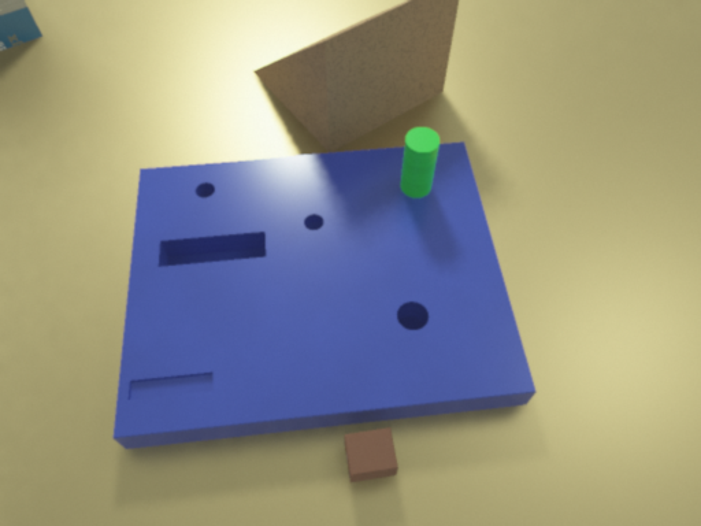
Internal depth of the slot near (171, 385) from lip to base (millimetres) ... 3
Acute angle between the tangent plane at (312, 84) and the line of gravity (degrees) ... 0
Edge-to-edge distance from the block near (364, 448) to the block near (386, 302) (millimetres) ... 9
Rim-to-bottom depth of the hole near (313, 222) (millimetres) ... 9
